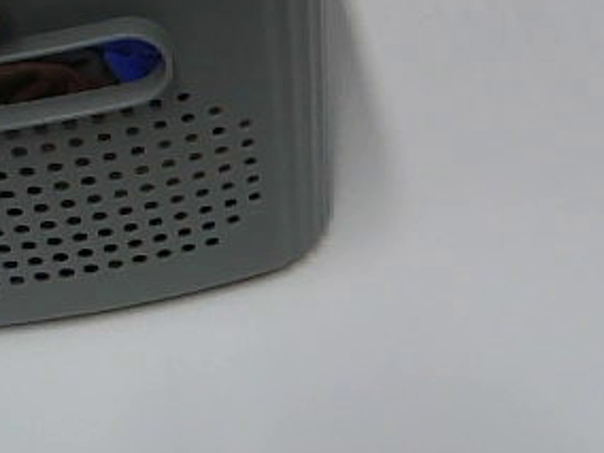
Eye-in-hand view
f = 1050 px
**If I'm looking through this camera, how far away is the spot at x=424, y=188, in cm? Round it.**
50 cm.

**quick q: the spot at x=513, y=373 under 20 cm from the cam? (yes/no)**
No.

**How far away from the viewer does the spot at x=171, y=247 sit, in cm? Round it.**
43 cm.

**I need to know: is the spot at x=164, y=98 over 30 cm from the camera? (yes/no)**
Yes.

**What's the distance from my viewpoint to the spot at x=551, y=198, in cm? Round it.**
49 cm.

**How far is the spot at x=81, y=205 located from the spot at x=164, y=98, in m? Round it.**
0.06 m.

